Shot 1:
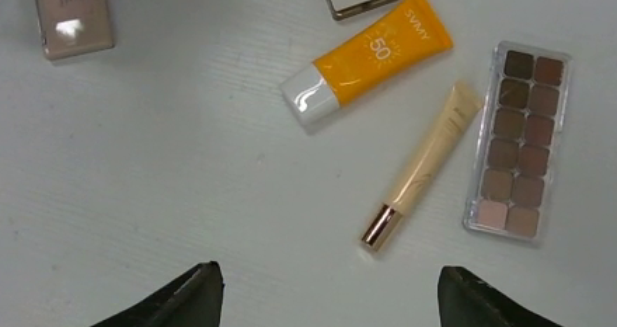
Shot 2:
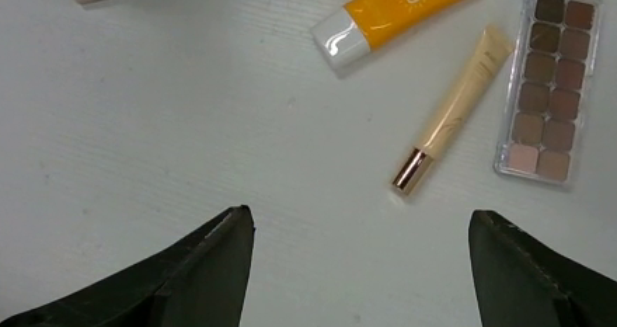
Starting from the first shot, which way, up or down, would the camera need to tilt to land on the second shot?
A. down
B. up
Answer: A
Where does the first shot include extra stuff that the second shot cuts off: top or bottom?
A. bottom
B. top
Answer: B
